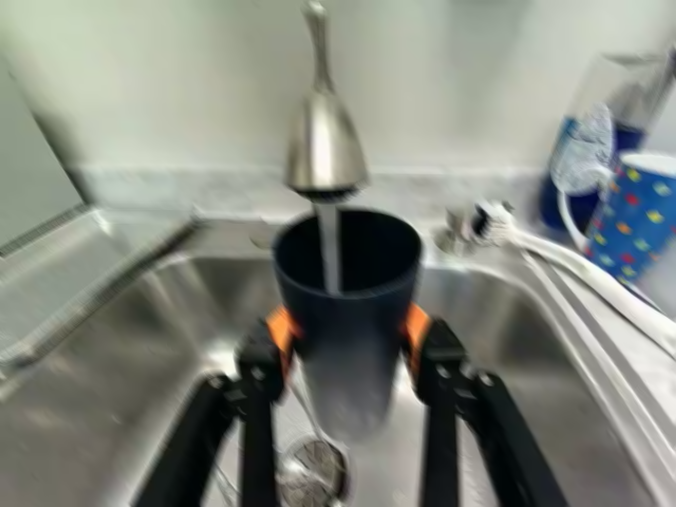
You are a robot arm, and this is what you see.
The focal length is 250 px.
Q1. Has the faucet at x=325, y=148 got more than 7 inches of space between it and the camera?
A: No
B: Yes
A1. A

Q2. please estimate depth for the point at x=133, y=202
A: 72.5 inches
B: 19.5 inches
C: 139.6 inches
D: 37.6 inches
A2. B

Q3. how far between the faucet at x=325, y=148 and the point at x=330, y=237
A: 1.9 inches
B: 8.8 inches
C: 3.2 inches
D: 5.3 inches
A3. A

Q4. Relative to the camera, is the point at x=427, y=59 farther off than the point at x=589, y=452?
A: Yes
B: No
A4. A

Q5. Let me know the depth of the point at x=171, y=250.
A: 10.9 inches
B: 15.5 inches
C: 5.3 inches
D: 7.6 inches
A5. B

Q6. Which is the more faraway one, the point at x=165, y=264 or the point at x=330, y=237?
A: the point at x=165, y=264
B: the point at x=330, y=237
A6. A

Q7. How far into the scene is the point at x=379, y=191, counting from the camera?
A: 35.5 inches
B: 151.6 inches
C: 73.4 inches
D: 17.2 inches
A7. D

